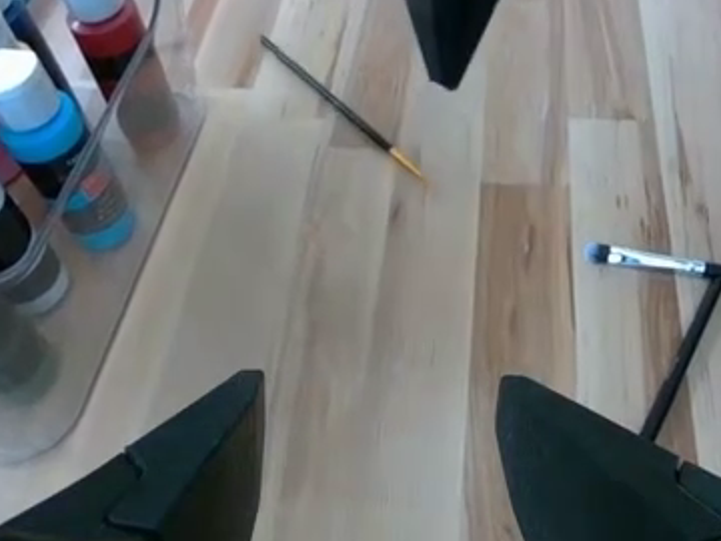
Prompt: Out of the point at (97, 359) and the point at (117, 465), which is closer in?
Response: the point at (117, 465)

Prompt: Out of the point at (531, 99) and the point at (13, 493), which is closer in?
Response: the point at (13, 493)

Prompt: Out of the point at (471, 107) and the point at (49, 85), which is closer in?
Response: the point at (49, 85)

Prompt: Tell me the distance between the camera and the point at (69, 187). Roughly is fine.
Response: ~26 centimetres

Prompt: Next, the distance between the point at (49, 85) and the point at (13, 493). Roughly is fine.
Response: ~17 centimetres

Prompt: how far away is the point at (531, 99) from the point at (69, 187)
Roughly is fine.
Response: ~25 centimetres

